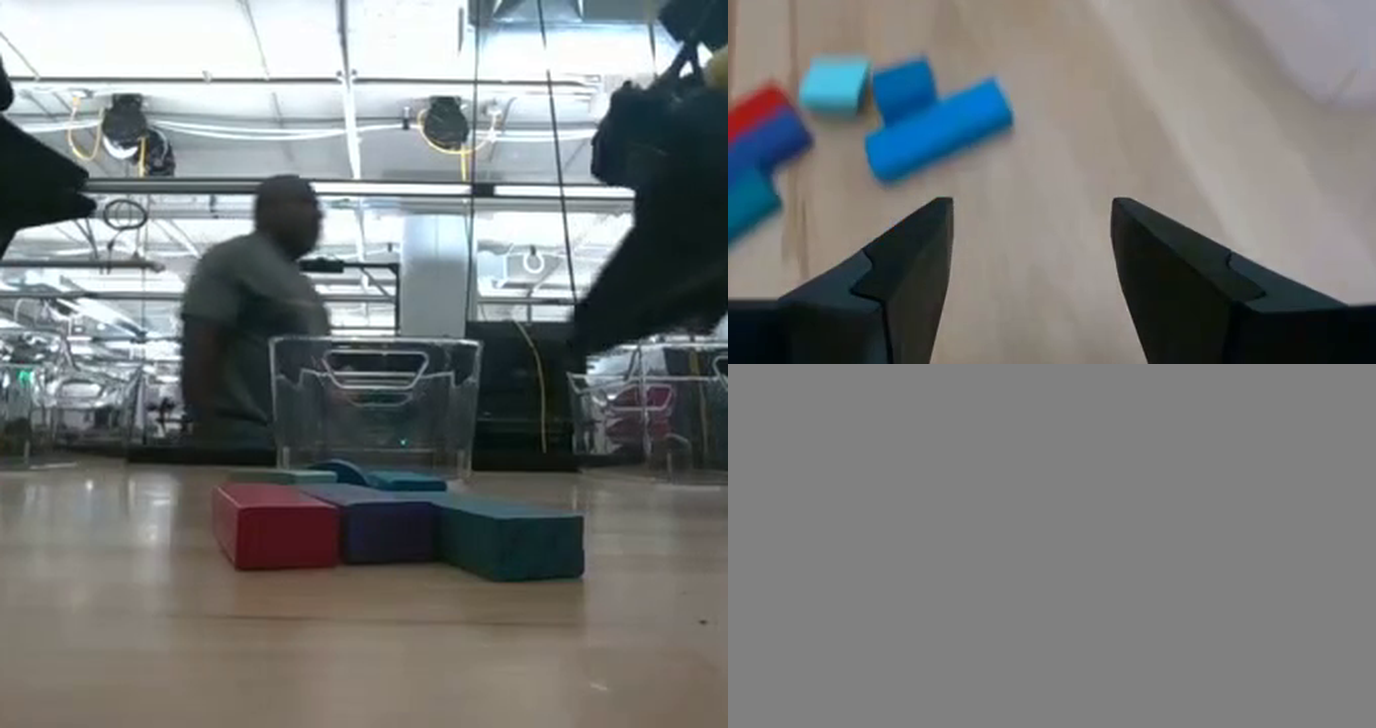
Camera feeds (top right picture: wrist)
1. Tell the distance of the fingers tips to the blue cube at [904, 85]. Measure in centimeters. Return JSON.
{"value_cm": 14.2}
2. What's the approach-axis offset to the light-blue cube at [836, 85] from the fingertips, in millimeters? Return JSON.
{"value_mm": 138}
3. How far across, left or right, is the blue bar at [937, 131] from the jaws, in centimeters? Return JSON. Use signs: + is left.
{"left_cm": 3.9}
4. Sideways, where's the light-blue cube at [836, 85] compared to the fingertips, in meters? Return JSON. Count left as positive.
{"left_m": 0.099}
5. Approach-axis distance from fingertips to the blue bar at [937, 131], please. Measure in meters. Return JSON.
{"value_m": 0.108}
